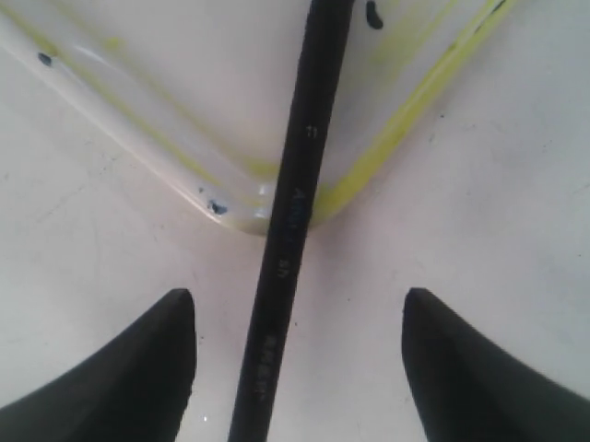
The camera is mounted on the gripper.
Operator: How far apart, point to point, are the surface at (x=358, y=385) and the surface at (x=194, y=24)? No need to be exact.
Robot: Just about 13cm.
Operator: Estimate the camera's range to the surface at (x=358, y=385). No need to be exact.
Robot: About 15cm from the camera.
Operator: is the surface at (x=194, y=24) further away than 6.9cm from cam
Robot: yes
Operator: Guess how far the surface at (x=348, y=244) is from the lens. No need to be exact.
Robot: About 15cm from the camera.
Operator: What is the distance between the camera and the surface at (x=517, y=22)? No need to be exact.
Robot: Looks like 16cm.
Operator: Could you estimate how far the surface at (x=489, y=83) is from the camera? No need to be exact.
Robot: Depth: 16cm.
